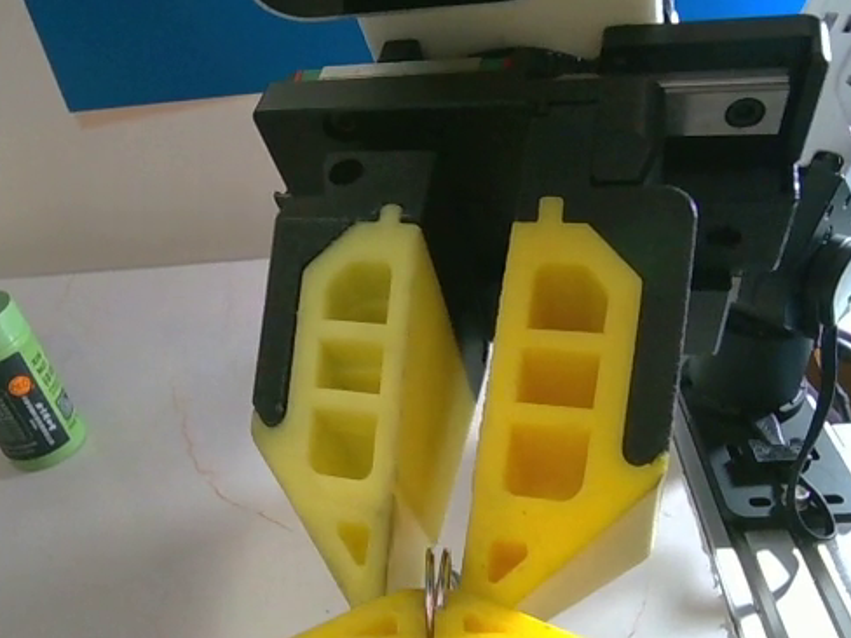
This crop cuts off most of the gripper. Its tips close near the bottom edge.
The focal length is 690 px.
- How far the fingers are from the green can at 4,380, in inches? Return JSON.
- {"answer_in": 15.4}
